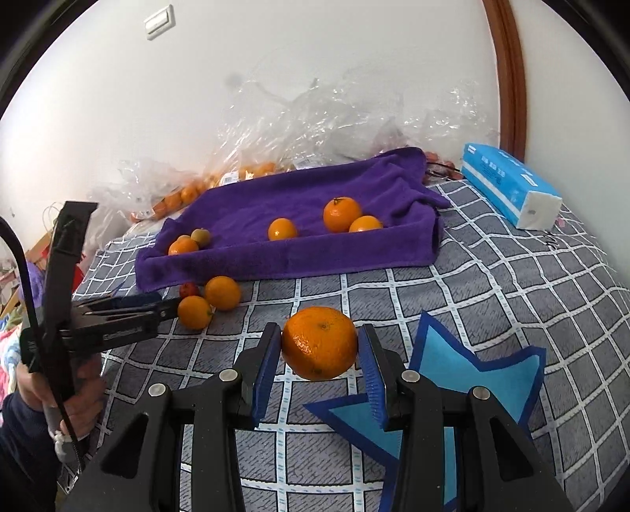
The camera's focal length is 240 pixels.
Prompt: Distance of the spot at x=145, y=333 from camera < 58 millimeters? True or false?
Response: false

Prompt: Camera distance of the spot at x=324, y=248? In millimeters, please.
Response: ~214 millimeters

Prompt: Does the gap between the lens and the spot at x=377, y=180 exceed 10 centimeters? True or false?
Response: true

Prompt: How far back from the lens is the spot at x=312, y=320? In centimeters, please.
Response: ~12.0 centimeters

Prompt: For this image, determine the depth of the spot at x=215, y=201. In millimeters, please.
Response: ~377 millimeters

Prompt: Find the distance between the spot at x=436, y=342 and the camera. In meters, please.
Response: ~0.150 meters

